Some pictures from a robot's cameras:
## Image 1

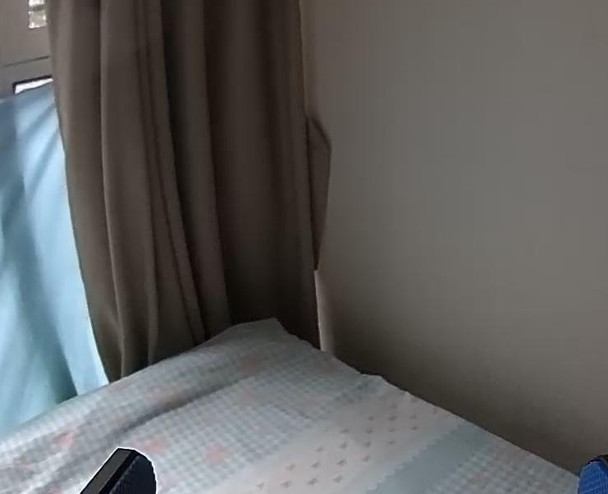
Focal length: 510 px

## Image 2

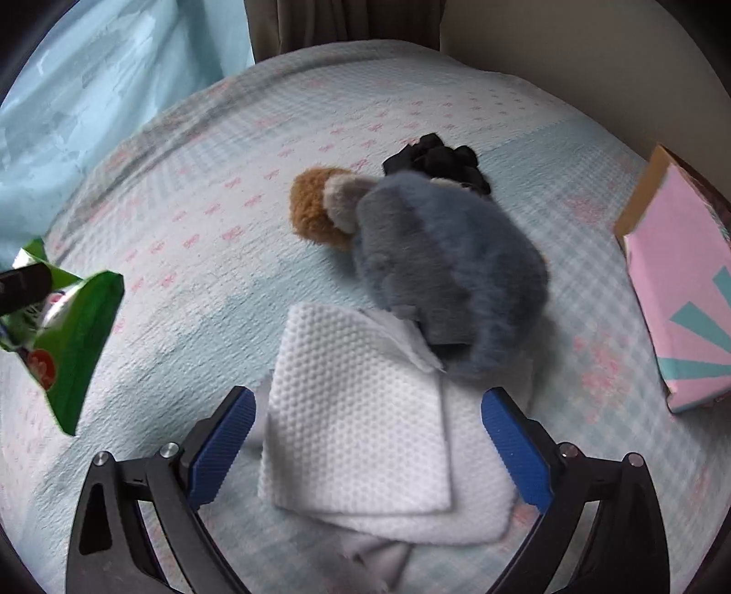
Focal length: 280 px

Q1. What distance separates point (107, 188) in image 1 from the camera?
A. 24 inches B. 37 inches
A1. B

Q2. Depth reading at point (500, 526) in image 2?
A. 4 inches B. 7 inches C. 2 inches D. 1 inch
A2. A

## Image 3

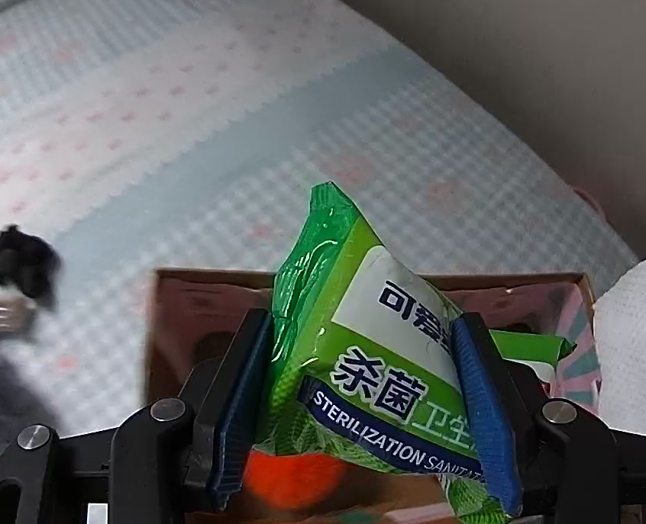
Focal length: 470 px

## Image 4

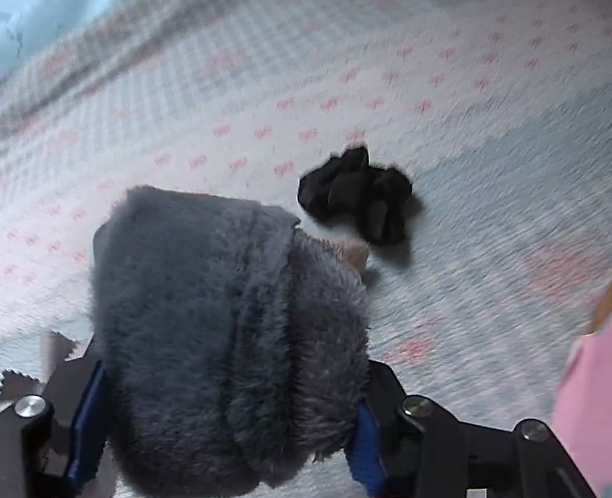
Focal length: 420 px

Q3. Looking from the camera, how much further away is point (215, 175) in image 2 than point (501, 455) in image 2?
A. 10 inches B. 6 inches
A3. B

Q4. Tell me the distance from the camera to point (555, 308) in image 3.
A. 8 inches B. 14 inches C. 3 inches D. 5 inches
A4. B

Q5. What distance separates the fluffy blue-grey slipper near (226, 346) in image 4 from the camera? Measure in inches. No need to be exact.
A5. 4 inches

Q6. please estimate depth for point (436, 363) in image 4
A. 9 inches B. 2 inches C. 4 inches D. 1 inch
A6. A

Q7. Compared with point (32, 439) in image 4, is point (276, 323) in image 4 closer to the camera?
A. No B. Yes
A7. A

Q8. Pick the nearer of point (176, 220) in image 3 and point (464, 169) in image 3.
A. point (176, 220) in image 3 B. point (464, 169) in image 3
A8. A

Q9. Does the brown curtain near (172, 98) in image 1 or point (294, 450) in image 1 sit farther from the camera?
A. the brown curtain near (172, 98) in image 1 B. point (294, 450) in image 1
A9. A

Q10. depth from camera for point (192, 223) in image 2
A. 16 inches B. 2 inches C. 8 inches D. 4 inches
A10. C

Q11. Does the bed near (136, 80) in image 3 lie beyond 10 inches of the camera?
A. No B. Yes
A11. B

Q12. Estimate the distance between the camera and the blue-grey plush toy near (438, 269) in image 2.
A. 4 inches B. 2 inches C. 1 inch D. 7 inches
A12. A

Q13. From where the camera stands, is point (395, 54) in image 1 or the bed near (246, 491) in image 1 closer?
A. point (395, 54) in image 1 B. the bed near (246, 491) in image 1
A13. B

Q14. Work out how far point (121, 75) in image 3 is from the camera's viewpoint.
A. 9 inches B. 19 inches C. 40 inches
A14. B

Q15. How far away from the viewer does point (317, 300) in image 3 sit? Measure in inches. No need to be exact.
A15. 4 inches

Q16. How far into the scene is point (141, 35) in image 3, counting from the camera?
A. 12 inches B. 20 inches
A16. B

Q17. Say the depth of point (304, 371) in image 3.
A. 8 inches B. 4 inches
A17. B

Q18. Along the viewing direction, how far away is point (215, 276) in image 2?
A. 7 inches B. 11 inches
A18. A

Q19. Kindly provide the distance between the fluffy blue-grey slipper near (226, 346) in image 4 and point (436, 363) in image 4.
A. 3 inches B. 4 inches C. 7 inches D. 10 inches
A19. C

